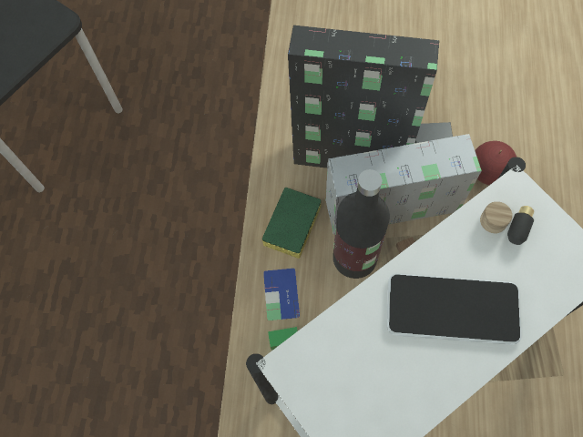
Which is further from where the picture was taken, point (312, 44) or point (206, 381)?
point (206, 381)

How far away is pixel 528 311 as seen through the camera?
2.378ft

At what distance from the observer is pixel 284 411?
98.0 cm

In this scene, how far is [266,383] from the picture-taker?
0.796 metres

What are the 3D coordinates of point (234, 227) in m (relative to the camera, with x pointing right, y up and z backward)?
(-0.183, -0.028, -2.043)

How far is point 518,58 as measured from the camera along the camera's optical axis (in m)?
1.230

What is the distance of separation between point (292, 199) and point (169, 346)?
0.978 metres

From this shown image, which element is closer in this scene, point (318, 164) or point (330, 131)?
point (330, 131)

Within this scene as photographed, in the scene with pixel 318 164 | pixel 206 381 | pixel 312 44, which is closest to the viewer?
pixel 312 44

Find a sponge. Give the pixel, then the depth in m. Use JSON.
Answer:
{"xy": [291, 222], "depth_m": 1.079}

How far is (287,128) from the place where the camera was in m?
1.186

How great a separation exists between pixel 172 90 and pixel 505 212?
1705mm

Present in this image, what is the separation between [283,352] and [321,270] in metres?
0.373

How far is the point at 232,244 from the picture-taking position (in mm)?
2021

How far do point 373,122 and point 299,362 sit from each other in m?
0.430

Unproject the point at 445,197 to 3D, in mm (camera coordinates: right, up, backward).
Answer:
(252, 35, -1037)

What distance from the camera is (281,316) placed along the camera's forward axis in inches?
41.31

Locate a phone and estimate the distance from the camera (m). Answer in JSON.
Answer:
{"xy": [454, 309], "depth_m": 0.720}

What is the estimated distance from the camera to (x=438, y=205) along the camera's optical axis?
1.065m
